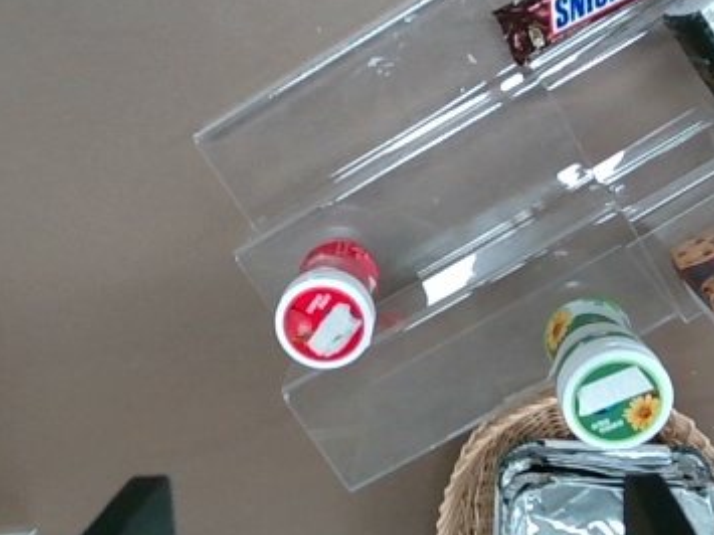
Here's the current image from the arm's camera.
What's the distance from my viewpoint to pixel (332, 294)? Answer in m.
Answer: 0.415 m.
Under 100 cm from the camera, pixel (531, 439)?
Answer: Yes.
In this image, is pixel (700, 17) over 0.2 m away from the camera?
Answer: Yes.
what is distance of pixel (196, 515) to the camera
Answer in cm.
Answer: 68.5 cm.
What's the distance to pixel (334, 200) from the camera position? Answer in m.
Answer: 0.577 m.
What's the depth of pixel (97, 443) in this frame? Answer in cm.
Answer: 67.5 cm.
